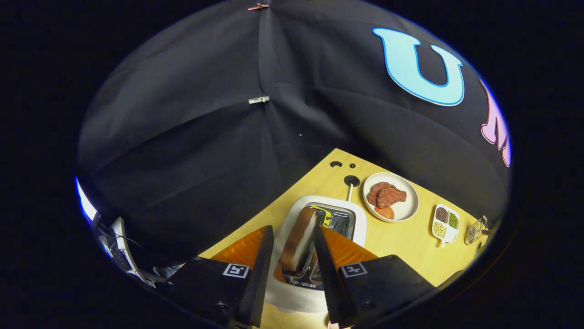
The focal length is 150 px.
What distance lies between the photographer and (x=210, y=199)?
643mm

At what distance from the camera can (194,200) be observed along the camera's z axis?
57.7cm

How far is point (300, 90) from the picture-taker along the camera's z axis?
59.7 cm

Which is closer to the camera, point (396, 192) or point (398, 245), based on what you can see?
point (398, 245)

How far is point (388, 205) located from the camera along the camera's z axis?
1.203ft

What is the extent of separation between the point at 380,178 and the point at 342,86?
0.412 meters

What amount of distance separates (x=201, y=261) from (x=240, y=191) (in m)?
0.753

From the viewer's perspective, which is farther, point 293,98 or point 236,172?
point 236,172

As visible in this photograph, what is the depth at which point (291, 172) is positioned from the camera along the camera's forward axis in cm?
88.9

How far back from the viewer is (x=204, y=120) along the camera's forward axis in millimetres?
482

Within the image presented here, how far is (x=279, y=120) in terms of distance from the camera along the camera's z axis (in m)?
0.748

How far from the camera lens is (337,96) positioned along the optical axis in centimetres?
51.1

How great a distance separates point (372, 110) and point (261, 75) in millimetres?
539

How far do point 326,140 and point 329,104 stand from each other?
21.4 cm

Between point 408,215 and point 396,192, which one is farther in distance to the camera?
point 396,192

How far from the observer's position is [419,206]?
364mm

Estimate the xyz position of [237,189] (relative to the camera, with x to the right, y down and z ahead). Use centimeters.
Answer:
(-31.4, 11.6, 75.7)

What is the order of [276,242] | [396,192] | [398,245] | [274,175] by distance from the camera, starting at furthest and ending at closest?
[274,175], [396,192], [398,245], [276,242]

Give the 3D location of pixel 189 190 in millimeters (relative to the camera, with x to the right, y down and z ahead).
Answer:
(-484, 103, 548)

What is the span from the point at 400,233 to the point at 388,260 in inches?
14.53

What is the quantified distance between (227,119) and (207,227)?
64.2cm

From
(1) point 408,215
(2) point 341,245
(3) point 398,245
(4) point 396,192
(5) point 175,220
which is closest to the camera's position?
(2) point 341,245

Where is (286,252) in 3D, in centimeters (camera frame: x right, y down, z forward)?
(-1.1, 9.8, 13.5)
